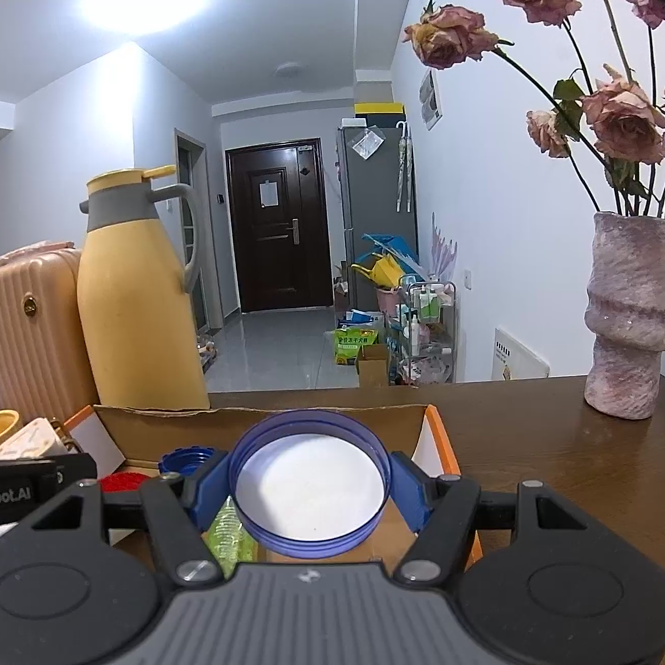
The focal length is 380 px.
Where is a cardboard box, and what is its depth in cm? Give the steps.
Pixel: (373, 358)
Opposite edges: (356, 365), (389, 365)
Size in pixels = 389 − 356 = 33 px
Actual size ≈ 17.7 cm
Depth = focal length × actual size / size in pixels = 380 × 17.7 / 33 = 203.8 cm
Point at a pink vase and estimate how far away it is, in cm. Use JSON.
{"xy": [626, 285], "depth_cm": 29.9}
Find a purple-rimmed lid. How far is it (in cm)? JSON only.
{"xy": [328, 423], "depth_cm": 15.6}
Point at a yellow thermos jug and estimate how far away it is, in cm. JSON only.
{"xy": [134, 287], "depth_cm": 36.8}
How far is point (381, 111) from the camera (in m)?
2.456
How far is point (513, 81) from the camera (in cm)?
79.0
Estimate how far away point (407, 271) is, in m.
2.267
